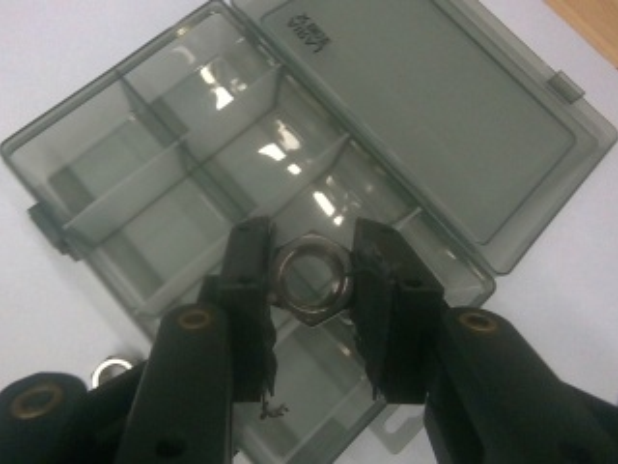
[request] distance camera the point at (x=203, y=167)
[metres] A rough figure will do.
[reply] 0.23
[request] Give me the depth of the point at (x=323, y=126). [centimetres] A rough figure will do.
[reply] 24
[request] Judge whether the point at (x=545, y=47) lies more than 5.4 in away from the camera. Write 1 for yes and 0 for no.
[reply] 1
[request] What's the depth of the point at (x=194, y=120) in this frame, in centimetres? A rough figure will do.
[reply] 23
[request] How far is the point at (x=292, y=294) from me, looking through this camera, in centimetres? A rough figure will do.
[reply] 10
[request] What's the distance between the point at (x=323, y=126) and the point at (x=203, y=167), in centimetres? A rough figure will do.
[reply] 7
